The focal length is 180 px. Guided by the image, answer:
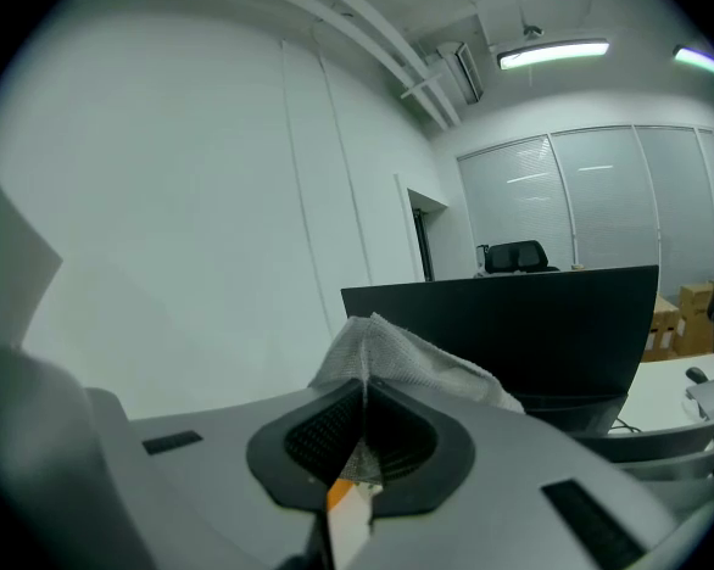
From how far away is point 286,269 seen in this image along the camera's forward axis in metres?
0.66

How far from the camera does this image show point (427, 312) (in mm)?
322

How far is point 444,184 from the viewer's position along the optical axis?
214.1cm

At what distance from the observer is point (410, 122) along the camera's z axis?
169.2cm

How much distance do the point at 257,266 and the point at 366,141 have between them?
3.519ft

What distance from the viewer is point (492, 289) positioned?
0.789ft

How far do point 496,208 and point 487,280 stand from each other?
235.5 cm

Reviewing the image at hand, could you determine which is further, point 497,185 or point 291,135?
point 497,185

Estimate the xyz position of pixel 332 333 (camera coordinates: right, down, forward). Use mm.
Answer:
(-109, 210, 787)

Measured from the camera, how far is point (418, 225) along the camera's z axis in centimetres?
209.5

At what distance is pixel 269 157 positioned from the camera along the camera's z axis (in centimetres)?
62.1

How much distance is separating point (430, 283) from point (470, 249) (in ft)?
7.50

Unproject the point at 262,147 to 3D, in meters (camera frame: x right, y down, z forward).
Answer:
(-0.378, -0.545, 0.598)

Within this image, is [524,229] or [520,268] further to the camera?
[524,229]

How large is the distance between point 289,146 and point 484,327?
940 mm

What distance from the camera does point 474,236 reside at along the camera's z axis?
2.09 metres

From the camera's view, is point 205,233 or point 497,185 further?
point 497,185
